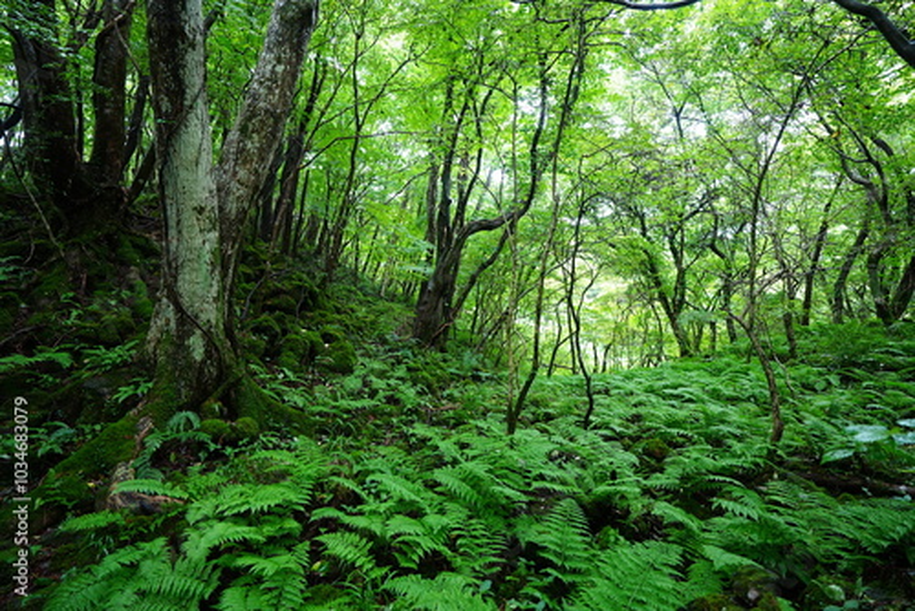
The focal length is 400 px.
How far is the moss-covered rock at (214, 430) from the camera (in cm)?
358.8
